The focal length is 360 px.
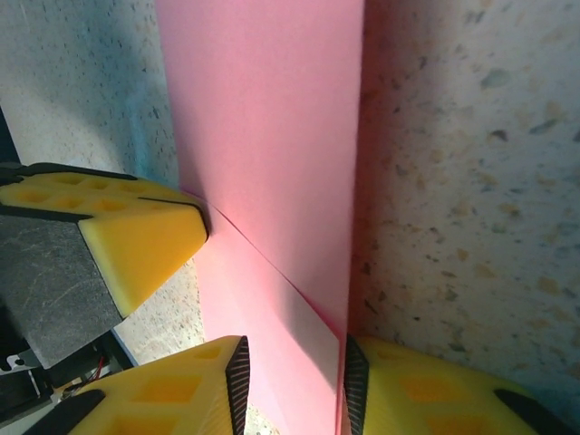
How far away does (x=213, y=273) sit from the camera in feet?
0.47

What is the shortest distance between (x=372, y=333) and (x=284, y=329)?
33mm

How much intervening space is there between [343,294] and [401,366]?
2.1 cm

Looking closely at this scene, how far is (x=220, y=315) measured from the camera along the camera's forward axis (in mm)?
151

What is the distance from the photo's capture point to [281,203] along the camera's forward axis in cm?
9.3

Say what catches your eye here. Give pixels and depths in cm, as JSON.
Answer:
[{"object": "paper", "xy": [273, 136], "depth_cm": 8.8}]

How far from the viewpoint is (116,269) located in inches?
4.23

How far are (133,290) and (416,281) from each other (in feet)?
0.28

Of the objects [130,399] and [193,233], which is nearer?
[130,399]

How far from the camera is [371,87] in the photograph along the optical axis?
67mm

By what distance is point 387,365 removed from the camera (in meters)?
0.07

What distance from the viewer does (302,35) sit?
0.236ft

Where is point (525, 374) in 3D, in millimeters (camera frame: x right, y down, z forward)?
(42, 27, 63)

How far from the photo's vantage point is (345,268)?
82 millimetres

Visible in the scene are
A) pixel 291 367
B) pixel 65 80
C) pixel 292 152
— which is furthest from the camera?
pixel 65 80

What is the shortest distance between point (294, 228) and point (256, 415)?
110mm

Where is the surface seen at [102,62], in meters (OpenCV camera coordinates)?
(-0.088, -0.074, 0.164)

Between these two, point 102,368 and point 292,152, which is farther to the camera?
point 102,368
